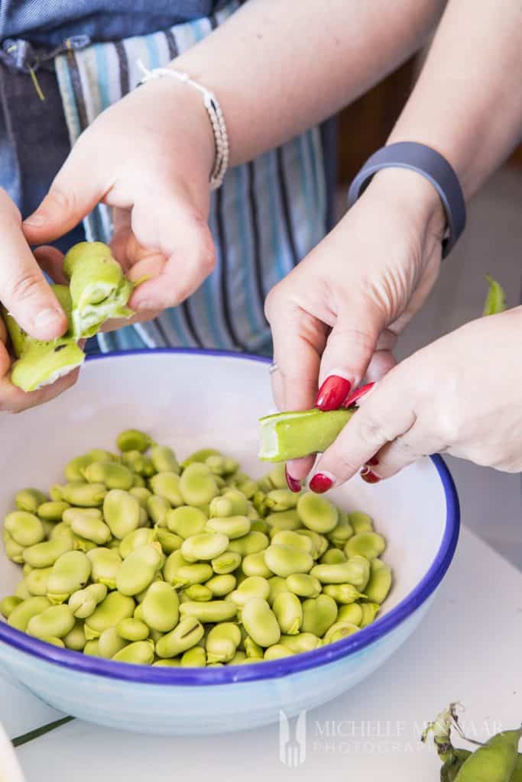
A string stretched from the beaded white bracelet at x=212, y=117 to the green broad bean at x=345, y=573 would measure 0.232 metres.
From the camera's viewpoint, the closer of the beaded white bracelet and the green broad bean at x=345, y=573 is the green broad bean.
